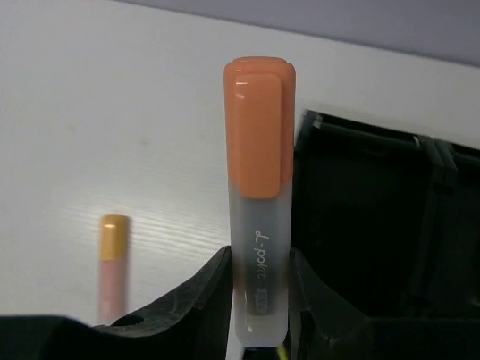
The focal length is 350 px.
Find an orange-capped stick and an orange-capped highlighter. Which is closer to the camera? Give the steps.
Orange-capped stick: at (114, 240), depth ≈ 34.6 cm
Orange-capped highlighter: at (259, 82), depth ≈ 10.7 cm
Compare the depths: 10.7 < 34.6
Closer to the camera: orange-capped highlighter
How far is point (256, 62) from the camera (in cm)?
10.8
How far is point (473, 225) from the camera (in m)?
0.344
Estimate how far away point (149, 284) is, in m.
0.355
